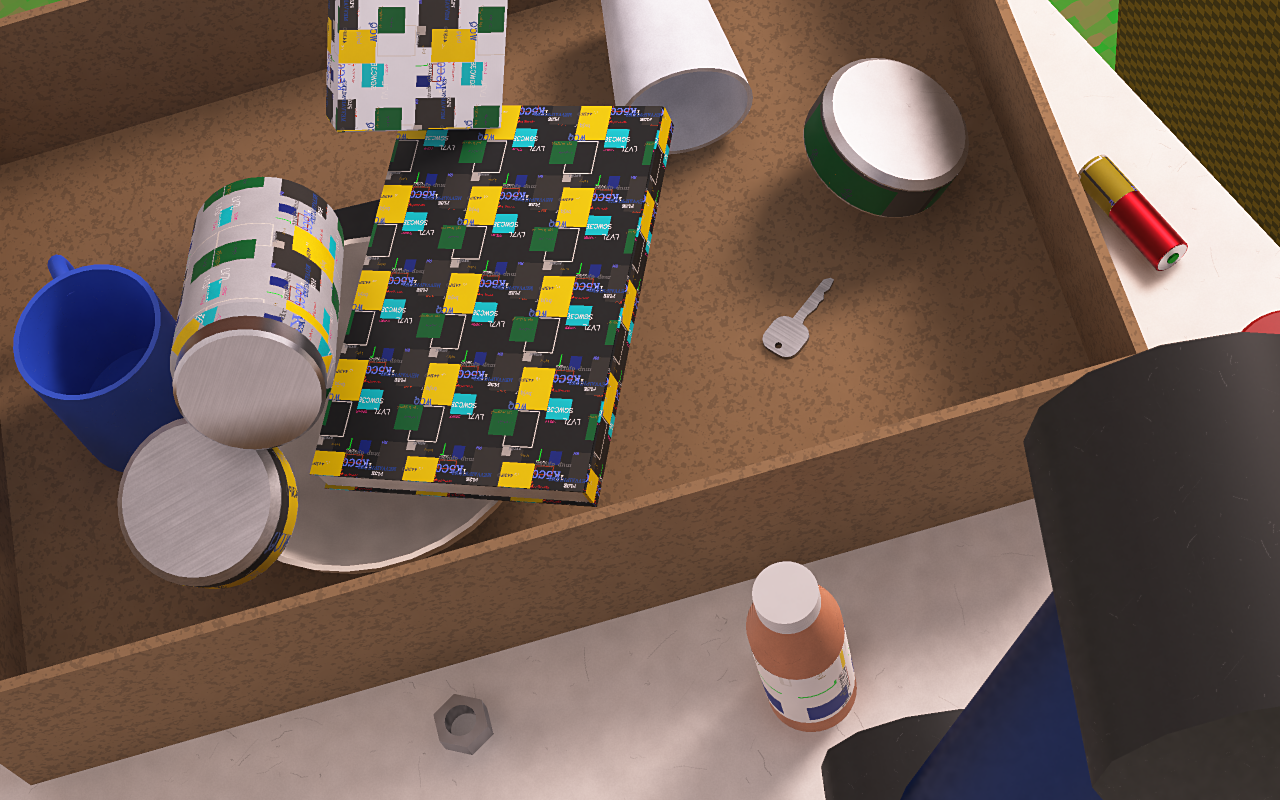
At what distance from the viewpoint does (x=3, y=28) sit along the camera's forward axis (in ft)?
3.986

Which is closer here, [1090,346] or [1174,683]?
[1174,683]

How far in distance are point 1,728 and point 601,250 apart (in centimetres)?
38.0

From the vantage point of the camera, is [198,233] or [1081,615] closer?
[1081,615]

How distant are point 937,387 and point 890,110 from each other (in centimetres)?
14.9

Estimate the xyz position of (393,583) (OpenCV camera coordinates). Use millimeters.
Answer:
(-116, 87, 1027)

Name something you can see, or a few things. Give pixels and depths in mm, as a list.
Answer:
- can (885, 138): 1145 mm
- battery (1132, 213): 1159 mm

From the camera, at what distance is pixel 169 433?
42.52 inches

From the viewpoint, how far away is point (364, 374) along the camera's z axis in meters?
1.119

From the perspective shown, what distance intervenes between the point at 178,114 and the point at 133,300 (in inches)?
6.81

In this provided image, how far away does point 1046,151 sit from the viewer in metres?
1.093

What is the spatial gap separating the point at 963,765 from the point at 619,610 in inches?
15.48

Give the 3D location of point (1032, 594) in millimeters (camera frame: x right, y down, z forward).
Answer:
(198, 98, 1095)

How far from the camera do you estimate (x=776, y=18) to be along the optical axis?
127.4 cm

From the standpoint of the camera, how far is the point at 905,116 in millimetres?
1157

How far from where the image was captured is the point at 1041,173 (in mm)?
1125

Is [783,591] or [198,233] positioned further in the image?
[198,233]

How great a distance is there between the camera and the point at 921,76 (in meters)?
1.175
